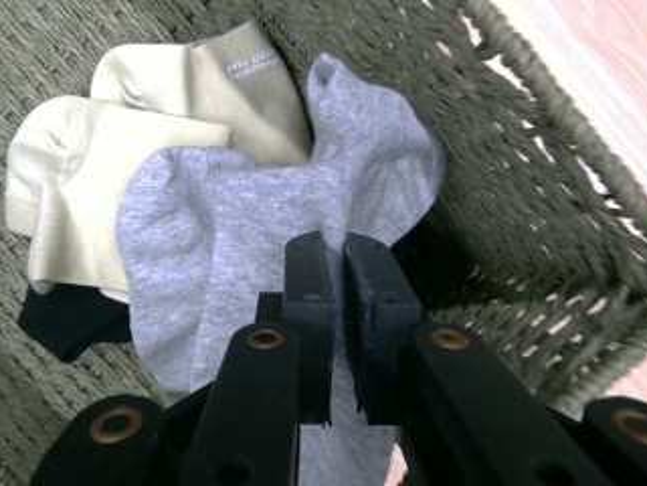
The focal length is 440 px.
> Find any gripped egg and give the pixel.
No gripped egg visible.
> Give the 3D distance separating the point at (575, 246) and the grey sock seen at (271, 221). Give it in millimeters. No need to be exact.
95 millimetres.
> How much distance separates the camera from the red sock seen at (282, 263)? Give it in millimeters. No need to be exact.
No red sock visible.
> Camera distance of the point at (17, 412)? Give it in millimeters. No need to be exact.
208 millimetres.
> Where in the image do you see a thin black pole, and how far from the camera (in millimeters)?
Not in the image.
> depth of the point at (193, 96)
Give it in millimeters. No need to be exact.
187 millimetres.
